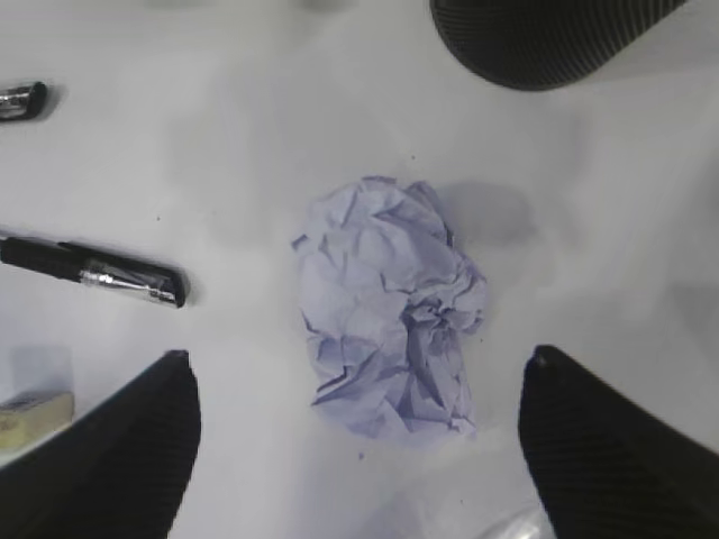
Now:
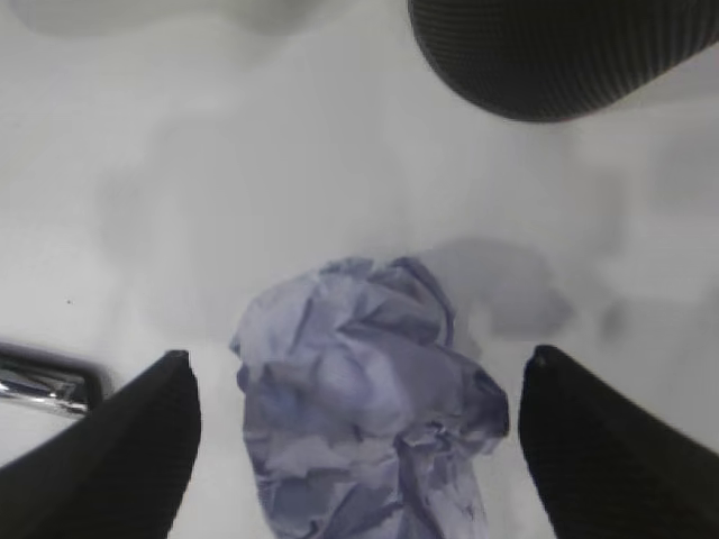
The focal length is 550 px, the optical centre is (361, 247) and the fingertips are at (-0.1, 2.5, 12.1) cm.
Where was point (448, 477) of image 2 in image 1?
[443, 350]
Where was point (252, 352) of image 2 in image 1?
[314, 229]
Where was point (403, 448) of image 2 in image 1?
[412, 323]
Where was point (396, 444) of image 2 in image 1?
[405, 318]
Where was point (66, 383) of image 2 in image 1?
[157, 279]
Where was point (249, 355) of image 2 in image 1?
[313, 232]
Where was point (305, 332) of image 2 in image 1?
[351, 215]
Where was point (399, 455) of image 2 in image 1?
[408, 327]
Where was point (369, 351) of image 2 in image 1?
[394, 228]
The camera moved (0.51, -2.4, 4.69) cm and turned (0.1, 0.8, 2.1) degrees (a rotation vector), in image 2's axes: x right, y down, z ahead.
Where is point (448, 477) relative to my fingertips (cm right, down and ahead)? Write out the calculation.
Match in image 1: (443, 350)
Lens distortion: small
Without the rotation = (443, 350) rotated by (-0.1, -0.8, -2.1) degrees = (439, 348)
Disparity in y = 348 − 477 = -129 px
Pixels from centre = 348 − 247 = 101 px
Depth = (focal length × move down − pixels from centre × move ahead) / disparity = (550 × (-2.4) − 101 × 4.69) / (-129) = (-1320 − 473.69) / (-129) = -1793.69 / (-129) = 13.9 cm
Right of the camera = (x − centre x) × depth / focal length = (448 − 361) × 13.9 / 550 = 2.2 cm
Down from the camera = (y − centre y) × depth / focal length = (477 − 247) × 13.9 / 550 = 5.8 cm
From the fingertips = (right, down, depth) − fingertips = (2.2, 5.8, 13.9) − (-0.1, 2.5, 12.1) = (2.3, 3.3, 1.8) cm
Would the fingertips close on that exact spot? no
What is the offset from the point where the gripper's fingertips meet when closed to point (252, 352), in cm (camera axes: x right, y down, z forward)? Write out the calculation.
Match in image 1: (314, 229)
Lens distortion: small
Without the rotation = (314, 229) rotated by (-0.1, -0.8, -2.1) degrees = (306, 232)
Disparity in y = 232 − 352 = -120 px
Pixels from centre = 232 − 247 = -15 px
Depth = (focal length × move down − pixels from centre × move ahead) / disparity = (550 × (-2.4) − (-15) × 4.69) / (-120) = (-1320 − (-70.35)) / (-120) = -1249.65 / (-120) = 10.4 cm
Right of the camera = (x − centre x) × depth / focal length = (252 − 361) × 10.4 / 550 = -2.1 cm
Down from the camera = (y − centre y) × depth / focal length = (352 − 247) × 10.4 / 550 = 2.0 cm
From the fingertips = (right, down, depth) − fingertips = (-2.1, 2.0, 10.4) − (-0.1, 2.5, 12.1) = (-2.0, -0.5, -1.7) cm
Would the fingertips close on that exact spot? maybe
